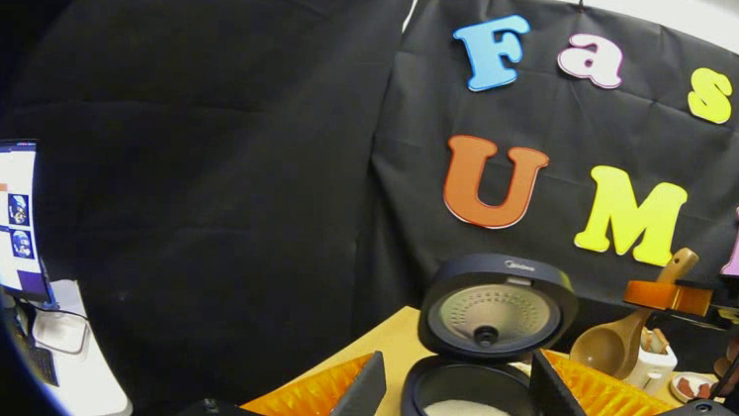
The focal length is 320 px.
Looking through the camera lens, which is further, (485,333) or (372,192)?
(372,192)

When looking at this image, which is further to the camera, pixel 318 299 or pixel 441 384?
pixel 318 299

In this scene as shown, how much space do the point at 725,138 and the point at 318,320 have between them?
155.3 centimetres

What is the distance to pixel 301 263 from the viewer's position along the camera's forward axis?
92.5 centimetres

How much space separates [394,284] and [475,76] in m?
0.832

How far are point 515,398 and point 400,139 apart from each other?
869 mm

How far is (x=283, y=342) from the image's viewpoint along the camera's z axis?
0.909 m

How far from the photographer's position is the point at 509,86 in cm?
87.1

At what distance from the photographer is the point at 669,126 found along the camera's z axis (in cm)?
61.7

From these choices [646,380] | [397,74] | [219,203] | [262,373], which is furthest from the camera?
[397,74]

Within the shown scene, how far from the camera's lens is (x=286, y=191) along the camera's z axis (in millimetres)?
843

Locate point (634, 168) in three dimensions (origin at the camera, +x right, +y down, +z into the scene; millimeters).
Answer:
(776, -149, 693)

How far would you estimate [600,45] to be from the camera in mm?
708

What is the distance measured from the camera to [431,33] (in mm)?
966

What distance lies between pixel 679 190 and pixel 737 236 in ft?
0.954

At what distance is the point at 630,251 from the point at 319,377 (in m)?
0.985

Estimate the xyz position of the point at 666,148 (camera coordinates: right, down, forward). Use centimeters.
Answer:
(87.8, -23.3, 63.0)

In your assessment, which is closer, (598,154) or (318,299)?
(598,154)

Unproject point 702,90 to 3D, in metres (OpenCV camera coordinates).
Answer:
(1.031, -0.488, 0.521)

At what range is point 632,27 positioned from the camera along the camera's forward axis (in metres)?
0.631

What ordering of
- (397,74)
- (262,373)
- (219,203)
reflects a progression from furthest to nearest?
(397,74) > (262,373) > (219,203)

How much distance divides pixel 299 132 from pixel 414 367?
0.687m

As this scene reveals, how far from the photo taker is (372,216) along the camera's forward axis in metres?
1.062
